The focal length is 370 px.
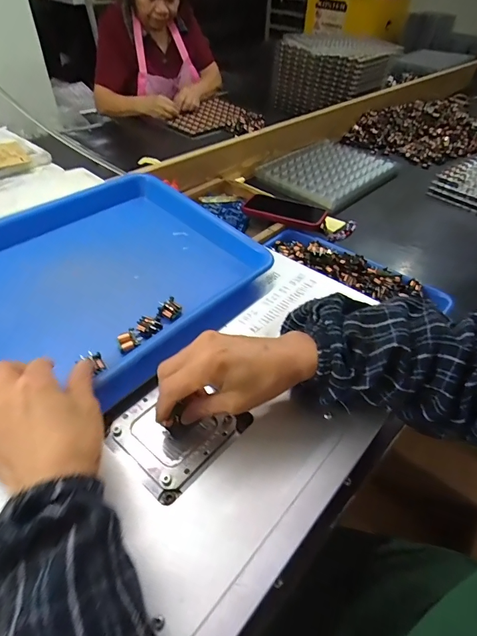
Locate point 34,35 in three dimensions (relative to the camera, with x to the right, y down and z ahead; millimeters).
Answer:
(-851, -1182, 1564)

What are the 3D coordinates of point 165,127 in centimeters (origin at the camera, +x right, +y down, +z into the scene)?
(-24.1, -63.3, 124.0)

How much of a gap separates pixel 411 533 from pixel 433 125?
47.60 inches

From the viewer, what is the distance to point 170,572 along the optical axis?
0.232 meters

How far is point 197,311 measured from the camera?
0.372 m

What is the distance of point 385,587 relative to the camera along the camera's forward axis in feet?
1.309

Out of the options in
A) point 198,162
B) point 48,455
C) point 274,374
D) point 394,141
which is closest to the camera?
point 48,455

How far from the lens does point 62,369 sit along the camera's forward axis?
47.0cm

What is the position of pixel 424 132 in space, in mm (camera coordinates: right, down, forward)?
(593, -591, 1190)

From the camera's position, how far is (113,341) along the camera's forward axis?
505 millimetres

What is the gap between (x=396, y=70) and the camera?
4.632ft

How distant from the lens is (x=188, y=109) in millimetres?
1289

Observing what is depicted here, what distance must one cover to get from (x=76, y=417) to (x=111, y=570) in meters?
0.088

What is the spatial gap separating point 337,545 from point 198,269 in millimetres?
381

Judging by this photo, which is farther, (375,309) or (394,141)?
(394,141)

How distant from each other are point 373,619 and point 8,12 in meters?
2.133

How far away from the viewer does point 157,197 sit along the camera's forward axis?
50.3cm

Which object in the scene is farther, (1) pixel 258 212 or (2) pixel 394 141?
(2) pixel 394 141

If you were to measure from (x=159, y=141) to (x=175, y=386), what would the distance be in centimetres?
124.8

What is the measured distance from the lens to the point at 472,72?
5.435 ft

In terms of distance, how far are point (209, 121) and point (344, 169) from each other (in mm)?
567

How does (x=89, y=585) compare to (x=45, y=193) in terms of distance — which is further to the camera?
(x=45, y=193)

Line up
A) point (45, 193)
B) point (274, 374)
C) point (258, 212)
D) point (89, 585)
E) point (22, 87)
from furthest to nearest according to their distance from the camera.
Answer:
point (22, 87), point (258, 212), point (45, 193), point (274, 374), point (89, 585)
